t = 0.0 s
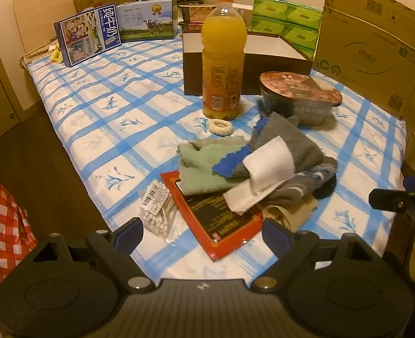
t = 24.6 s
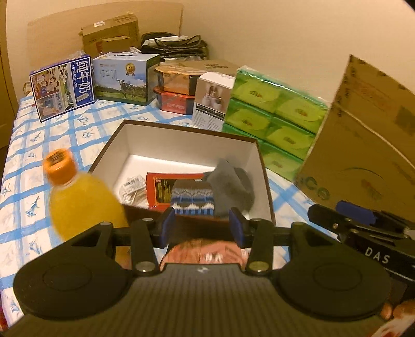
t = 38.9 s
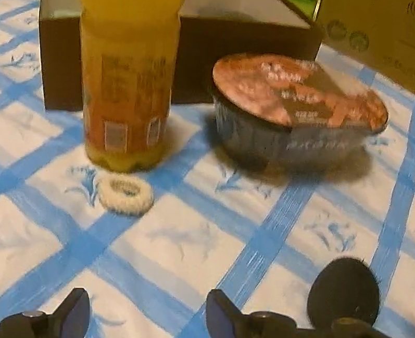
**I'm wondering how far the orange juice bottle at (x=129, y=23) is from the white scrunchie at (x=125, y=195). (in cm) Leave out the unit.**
15.8

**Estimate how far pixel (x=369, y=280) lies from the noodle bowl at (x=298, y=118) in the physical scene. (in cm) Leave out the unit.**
16.4

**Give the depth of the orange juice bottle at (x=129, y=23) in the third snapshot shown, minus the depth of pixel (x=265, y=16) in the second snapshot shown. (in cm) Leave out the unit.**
-58.1

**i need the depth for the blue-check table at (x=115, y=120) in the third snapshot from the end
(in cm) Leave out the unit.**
46.7

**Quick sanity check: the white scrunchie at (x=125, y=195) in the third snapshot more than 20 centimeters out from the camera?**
Yes.

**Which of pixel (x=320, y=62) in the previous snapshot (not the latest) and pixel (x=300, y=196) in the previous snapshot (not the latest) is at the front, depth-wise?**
pixel (x=300, y=196) in the previous snapshot (not the latest)

